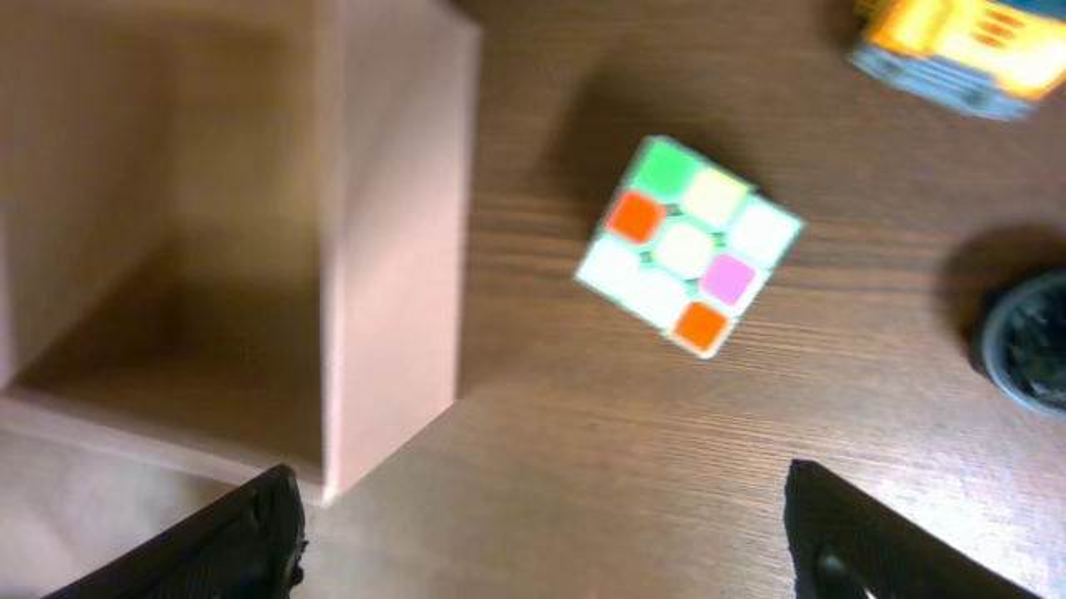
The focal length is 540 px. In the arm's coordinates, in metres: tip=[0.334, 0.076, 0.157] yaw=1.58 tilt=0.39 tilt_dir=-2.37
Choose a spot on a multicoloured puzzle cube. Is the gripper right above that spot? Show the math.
Multicoloured puzzle cube: at (693, 235)
Where the gripper would land: (628, 322)
Offset right in the image ≈ 0.027 m
Offset up in the image ≈ 0.043 m
Image right, in the arm's axes = (cos(yaw), sin(yaw)) = (cos(1.58), sin(1.58)) = (-0.009, 1.000)
Image up, in the arm's axes = (-sin(yaw), cos(yaw)) = (-1.000, -0.009)
Move = offset right · image right + offset up · image up = 0.027 · (-0.009, 1.000) + 0.043 · (-1.000, -0.009) = (-0.043, 0.027) m
Goal = tip + move = (0.334, 0.076) + (-0.043, 0.027) = (0.291, 0.103) m
Distance to move = √((-0.043)² + 0.027²) = 0.051 m
Lined up (within 0.02 m)? 0.051 ≥ 0.02, so no
